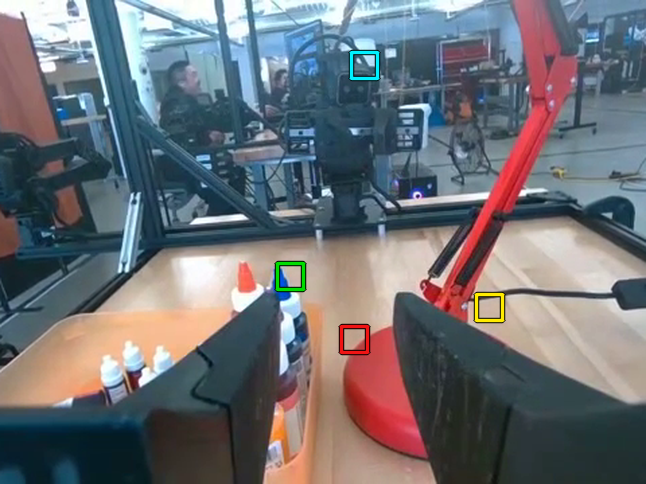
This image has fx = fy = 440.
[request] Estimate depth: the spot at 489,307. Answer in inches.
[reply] 19.1 inches
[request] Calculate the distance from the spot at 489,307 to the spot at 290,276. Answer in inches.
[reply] 10.3 inches
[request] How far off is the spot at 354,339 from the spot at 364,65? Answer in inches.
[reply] 15.4 inches
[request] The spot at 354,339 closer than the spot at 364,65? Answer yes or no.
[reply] yes
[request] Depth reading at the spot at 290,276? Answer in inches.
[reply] 24.0 inches
